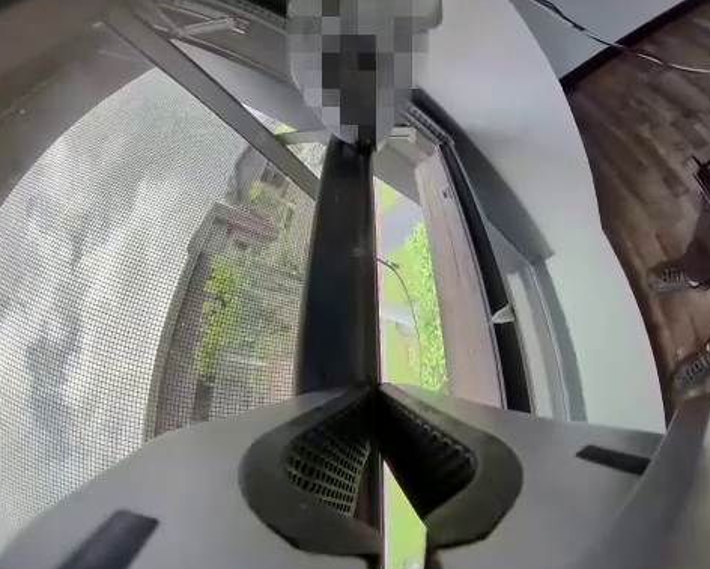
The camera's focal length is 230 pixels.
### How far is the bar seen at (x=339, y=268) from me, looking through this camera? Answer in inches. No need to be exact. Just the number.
5

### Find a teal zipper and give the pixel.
not in the image

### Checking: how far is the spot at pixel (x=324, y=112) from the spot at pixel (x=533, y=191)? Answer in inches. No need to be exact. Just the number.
28

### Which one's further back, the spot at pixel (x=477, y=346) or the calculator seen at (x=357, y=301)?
can't see any calculator

